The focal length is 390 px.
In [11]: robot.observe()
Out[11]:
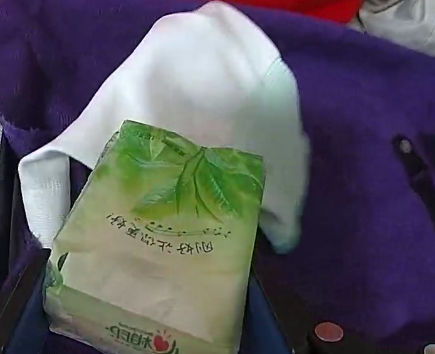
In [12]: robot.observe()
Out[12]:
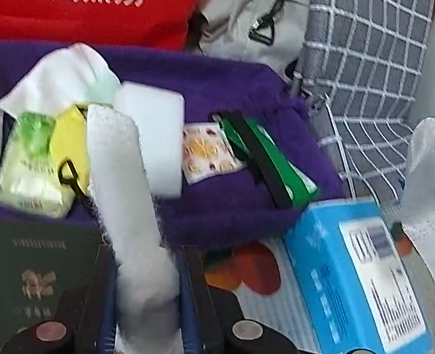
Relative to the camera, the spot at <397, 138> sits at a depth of 53.4 cm.
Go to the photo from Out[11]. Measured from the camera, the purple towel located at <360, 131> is 24.3 cm away.
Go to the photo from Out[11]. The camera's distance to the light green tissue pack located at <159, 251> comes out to 10.3 cm.
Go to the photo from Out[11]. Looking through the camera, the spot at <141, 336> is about 9.1 cm away.
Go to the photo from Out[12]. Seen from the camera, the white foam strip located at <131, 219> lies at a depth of 12.2 cm.
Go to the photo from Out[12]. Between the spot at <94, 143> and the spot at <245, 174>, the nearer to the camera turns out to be the spot at <94, 143>.
